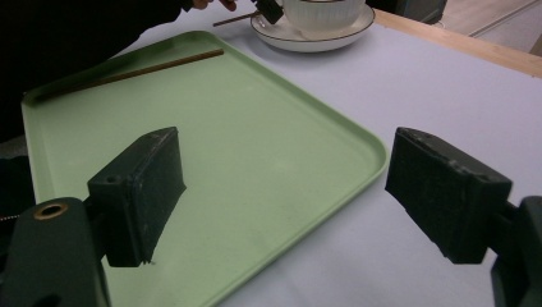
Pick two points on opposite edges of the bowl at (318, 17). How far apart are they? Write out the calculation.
Actual size ≈ 9.9 cm
Edges: (288, 18), (357, 18)
Size in pixels = 357 - 288 = 69 px
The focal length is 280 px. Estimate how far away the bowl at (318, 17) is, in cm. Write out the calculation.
Distance from the camera = focal length * actual size / size in pixels = 280 * 9.9 / 69 = 40.2 cm
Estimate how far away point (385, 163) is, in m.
0.232
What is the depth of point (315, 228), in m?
0.202
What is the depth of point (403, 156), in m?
0.095
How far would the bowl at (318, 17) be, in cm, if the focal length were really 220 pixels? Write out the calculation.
Distance from the camera = focal length * actual size / size in pixels = 220 * 9.9 / 69 = 31.6 cm
